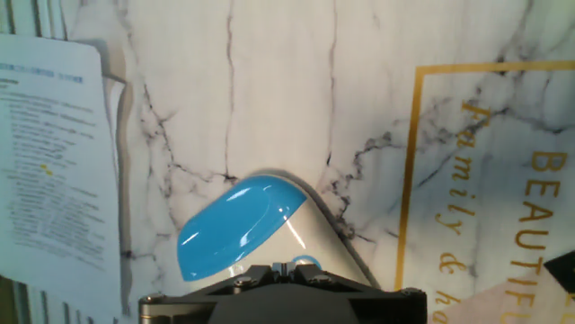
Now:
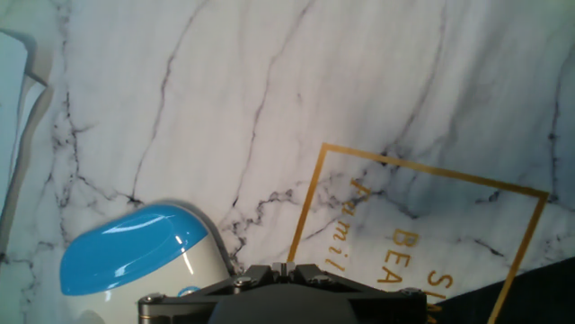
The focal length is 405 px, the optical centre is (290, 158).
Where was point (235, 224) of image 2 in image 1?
[334, 183]
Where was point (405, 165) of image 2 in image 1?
[532, 67]
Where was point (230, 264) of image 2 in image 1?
[338, 226]
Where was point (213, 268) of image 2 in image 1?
[320, 233]
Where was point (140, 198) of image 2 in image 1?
[234, 174]
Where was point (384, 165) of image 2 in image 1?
[504, 74]
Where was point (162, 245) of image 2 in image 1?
[264, 216]
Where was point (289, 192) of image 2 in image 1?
[387, 135]
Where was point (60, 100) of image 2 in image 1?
[140, 93]
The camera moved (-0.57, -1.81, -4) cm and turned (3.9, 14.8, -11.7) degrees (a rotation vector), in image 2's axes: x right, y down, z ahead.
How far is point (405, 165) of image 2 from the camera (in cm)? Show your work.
In image 1: (532, 67)
Lens distortion: small
With the camera's turn undone = (532, 67) rotated by (-3.9, -14.8, 11.7) degrees = (414, 139)
Shift in y = 139 - 165 = -26 px
Pixels from centre = 139 - 158 = -19 px
Depth = (focal length * move down - pixels from centre * move ahead) / shift = (405 * (-1.81) - (-19) * (-4)) / (-26) = (-733.05 - 76) / (-26) = -809.05 / (-26) = 31.1 cm
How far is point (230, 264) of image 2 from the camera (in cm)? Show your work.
In image 1: (338, 226)
Lens distortion: small
With the camera's turn undone = (338, 226) rotated by (-3.9, -14.8, 11.7) degrees = (215, 253)
Shift in x = 215 - 230 = -15 px
Pixels from centre = 215 - 290 = -75 px
Depth = (focal length * move right - pixels from centre * move ahead) / shift = (405 * (-0.57) - (-75) * (-4)) / (-15) = (-230.85 - 300) / (-15) = -530.85 / (-15) = 35.4 cm
